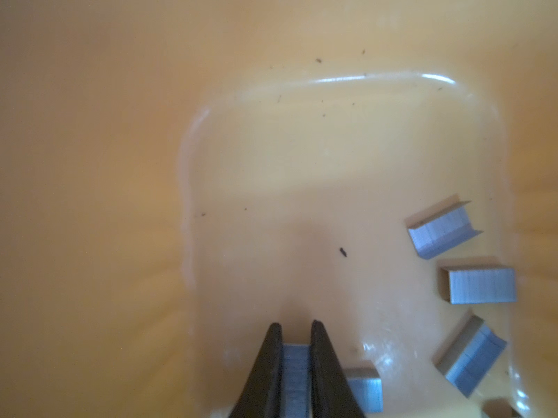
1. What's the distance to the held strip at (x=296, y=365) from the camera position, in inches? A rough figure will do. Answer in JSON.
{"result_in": 3}
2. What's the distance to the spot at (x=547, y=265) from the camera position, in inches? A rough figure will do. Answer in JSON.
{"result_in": 3}
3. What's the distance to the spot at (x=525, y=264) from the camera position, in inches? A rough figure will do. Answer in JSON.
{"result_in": 3}
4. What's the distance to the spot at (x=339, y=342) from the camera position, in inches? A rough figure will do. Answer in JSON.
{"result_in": 4}
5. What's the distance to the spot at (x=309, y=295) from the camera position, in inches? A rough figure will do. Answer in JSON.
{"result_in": 4}
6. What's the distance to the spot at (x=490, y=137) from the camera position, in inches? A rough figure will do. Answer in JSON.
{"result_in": 4}
